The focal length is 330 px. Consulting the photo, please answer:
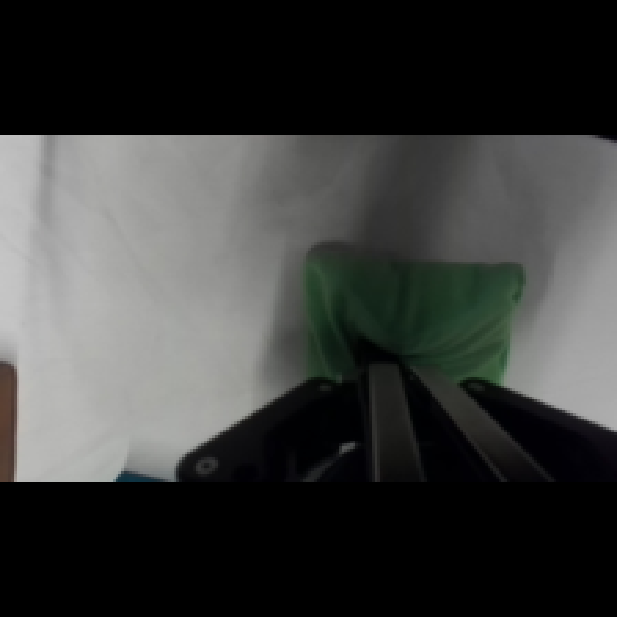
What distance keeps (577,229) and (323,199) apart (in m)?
0.12

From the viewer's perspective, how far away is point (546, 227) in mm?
163

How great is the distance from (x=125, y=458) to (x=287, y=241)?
5.96 inches

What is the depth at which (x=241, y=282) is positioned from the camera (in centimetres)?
16.8

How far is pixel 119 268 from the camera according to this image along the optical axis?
0.549ft

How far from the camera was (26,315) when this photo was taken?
6.77 inches

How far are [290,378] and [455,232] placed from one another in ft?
0.37

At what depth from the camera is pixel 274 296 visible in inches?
6.68

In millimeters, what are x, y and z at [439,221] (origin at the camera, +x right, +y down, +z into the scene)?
(63, -45, 163)

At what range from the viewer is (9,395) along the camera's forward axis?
0.18 meters

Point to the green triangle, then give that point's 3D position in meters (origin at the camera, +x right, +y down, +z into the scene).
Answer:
(414,318), at (0.047, 0.002, 0.150)

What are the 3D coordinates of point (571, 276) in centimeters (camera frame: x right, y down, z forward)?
(13.2, -1.8, 16.8)

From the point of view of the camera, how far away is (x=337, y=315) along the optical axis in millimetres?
152

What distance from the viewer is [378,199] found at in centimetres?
16.1

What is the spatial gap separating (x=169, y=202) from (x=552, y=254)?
19.0 cm
